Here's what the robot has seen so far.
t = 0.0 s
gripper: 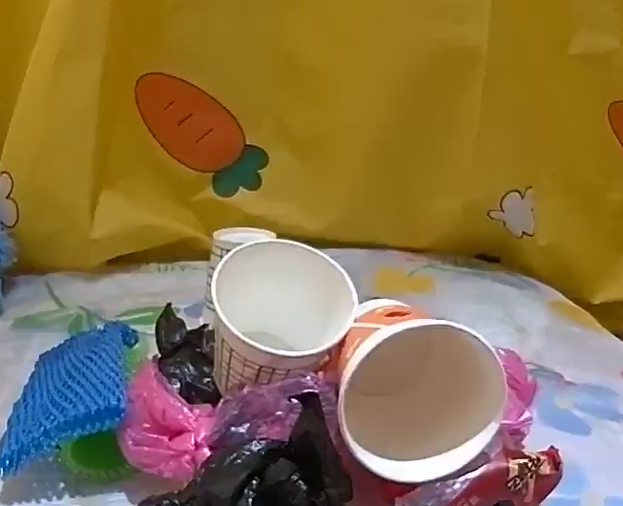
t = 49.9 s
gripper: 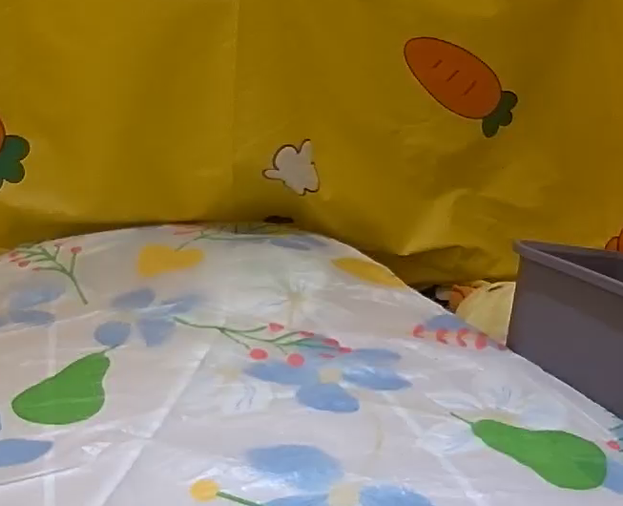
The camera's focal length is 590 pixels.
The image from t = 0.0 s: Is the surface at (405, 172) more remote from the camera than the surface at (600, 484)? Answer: Yes
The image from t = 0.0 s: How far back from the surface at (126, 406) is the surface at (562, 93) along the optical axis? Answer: 38.2 cm
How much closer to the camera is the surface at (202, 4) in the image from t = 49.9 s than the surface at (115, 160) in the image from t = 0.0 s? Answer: 7.8 cm
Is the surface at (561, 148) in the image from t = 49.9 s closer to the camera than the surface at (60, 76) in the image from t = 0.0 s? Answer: No
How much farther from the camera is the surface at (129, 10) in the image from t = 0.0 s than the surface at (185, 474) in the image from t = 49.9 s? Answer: 24.4 cm
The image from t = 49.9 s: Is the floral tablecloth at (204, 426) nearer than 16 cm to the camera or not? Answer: No
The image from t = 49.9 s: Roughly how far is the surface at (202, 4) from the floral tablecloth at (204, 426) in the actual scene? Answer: 35.8 cm
